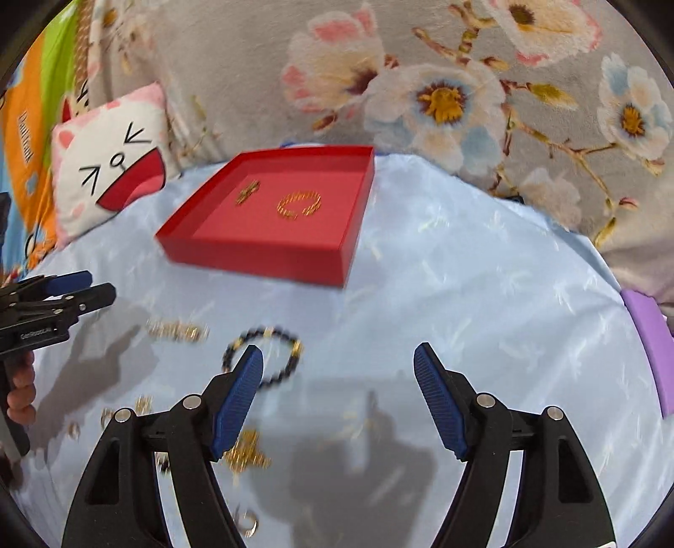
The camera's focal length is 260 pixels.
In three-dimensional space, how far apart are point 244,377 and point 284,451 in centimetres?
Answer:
10.0 cm
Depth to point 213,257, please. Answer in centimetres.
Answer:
26.4 cm
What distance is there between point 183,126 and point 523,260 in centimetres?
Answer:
72.4 cm
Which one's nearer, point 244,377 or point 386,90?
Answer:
Point 244,377
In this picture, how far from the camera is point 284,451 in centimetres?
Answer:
14.9 cm
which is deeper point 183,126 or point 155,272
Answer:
Point 183,126
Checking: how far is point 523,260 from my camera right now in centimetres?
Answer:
25.0 cm
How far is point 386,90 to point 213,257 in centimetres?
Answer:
32.8 cm
